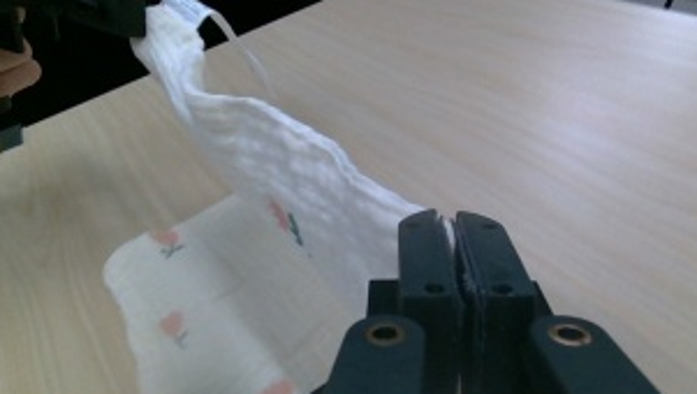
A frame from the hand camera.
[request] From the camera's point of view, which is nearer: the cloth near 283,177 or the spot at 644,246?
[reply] the cloth near 283,177
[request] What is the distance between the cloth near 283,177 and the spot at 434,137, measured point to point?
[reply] 20.2 cm
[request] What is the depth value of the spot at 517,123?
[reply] 35.0 cm
